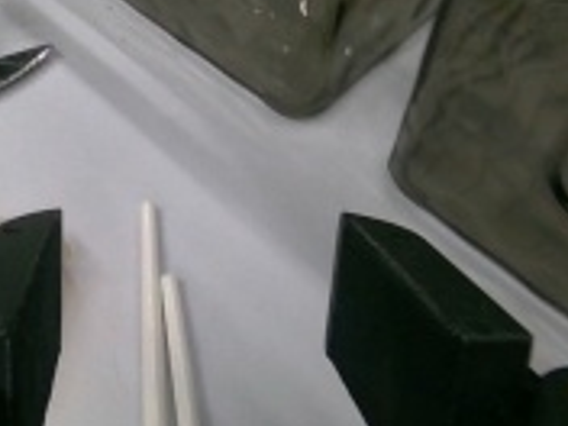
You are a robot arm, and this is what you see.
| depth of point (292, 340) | 0.162 metres. |
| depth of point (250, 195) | 0.181 metres. |
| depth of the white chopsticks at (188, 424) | 0.149 metres. |
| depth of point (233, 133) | 0.191 metres. |
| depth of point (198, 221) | 0.176 metres. |
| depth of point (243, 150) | 0.188 metres. |
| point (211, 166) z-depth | 0.184 metres. |
